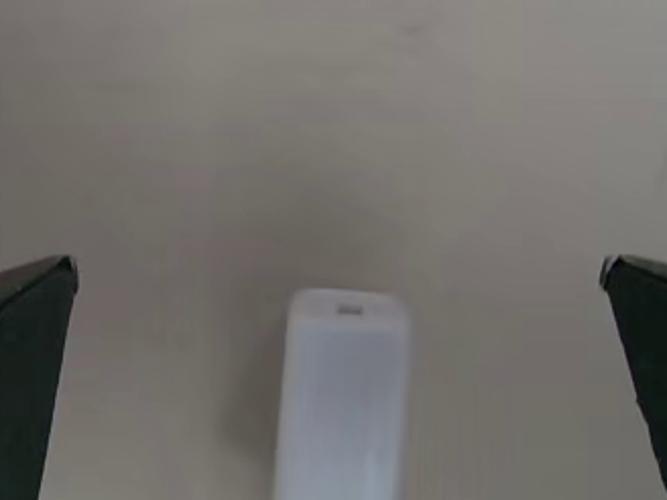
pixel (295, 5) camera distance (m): 0.167
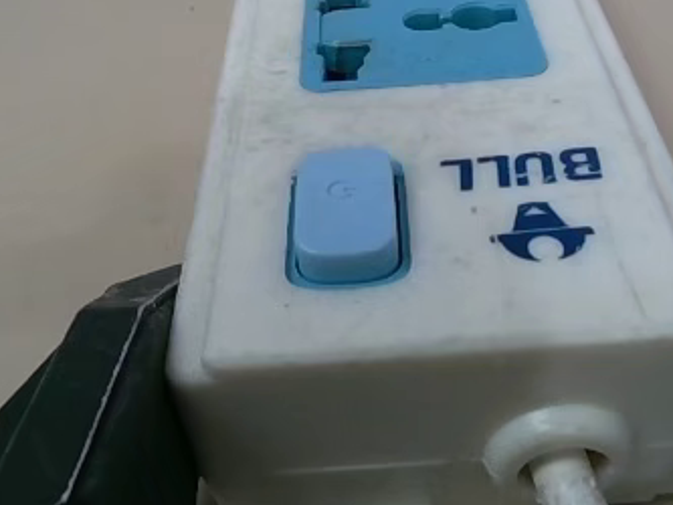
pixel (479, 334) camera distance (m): 0.073
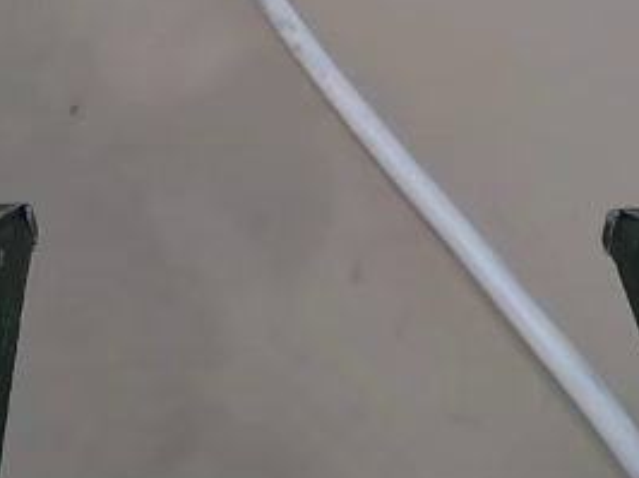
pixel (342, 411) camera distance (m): 0.179
